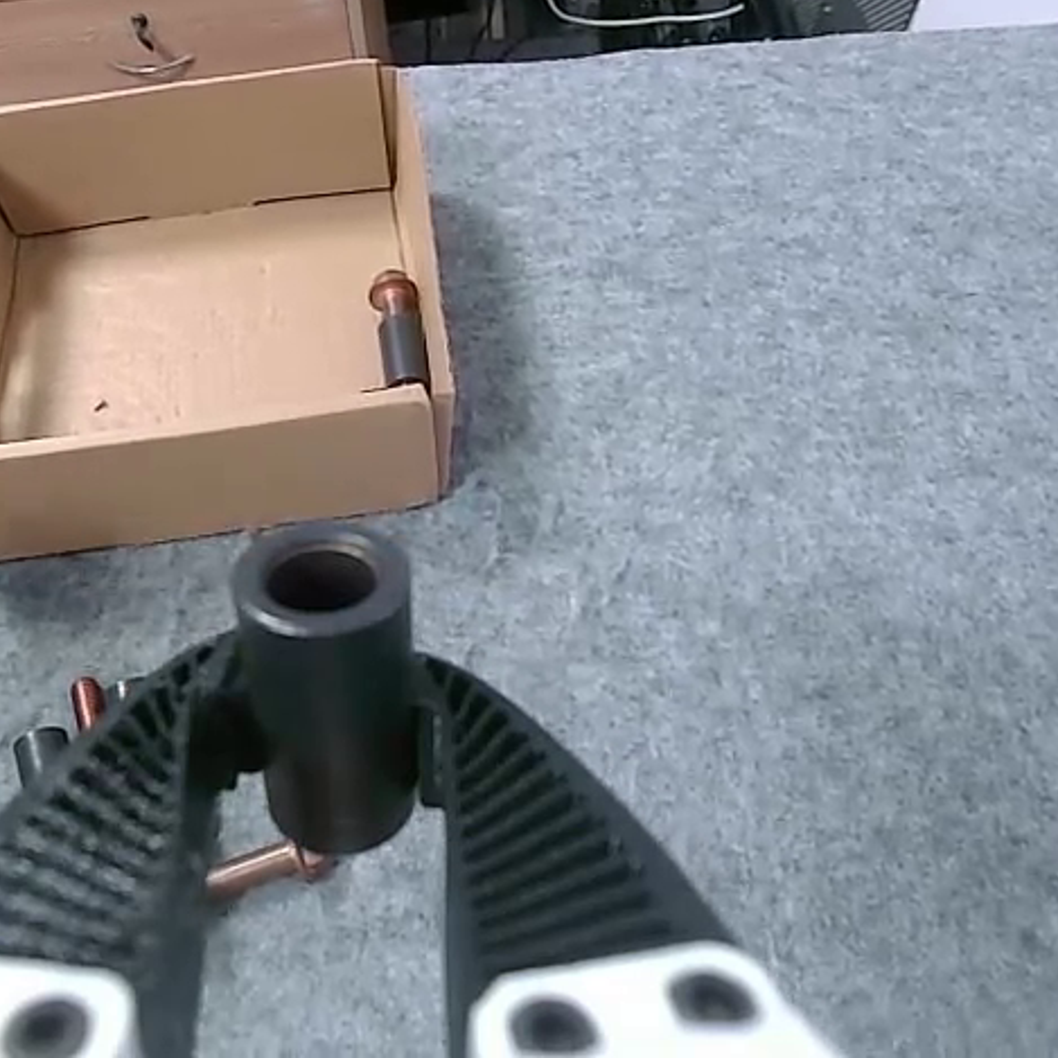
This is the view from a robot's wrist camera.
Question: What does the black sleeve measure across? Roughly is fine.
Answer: 2cm

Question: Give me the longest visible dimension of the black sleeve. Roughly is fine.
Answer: 4cm

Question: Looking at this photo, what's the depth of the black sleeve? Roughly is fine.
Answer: 11cm

